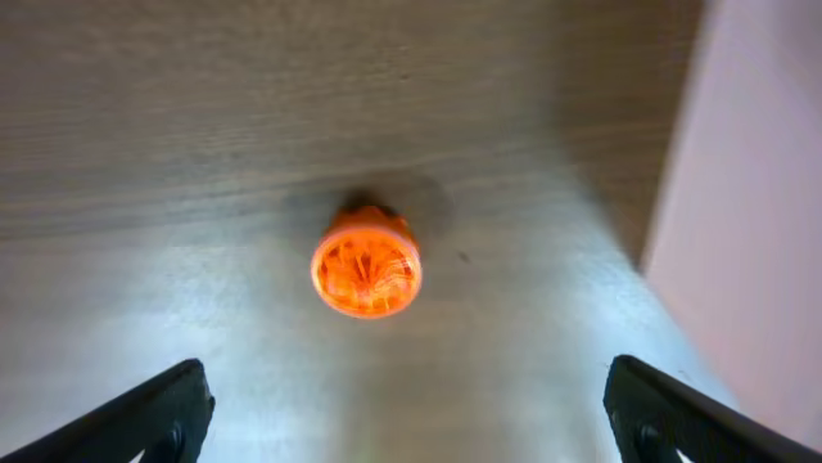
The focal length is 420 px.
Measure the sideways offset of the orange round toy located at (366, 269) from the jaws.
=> 2.1 cm left
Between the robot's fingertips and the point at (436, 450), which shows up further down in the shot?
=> the point at (436, 450)
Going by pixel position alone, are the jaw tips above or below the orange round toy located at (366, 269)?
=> below
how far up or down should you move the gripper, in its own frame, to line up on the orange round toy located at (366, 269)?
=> 2.9 cm down
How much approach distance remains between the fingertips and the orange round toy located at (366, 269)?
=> around 9.7 cm
